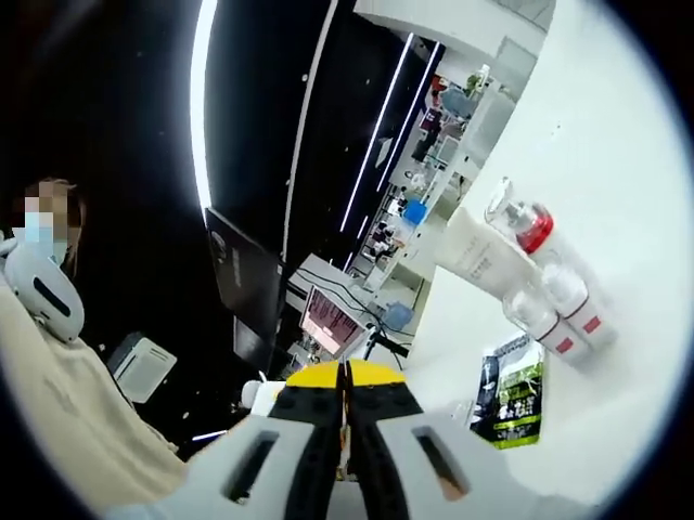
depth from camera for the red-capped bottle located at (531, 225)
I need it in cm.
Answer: 12.6 centimeters.
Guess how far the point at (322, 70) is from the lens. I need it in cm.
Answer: 216.3 centimeters.
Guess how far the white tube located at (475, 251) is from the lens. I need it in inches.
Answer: 6.6 inches.
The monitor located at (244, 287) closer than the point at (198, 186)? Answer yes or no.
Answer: Yes.
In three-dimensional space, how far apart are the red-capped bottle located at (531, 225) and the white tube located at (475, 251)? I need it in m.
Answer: 0.055 meters.
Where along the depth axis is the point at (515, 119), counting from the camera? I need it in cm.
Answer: 57.2 centimeters.
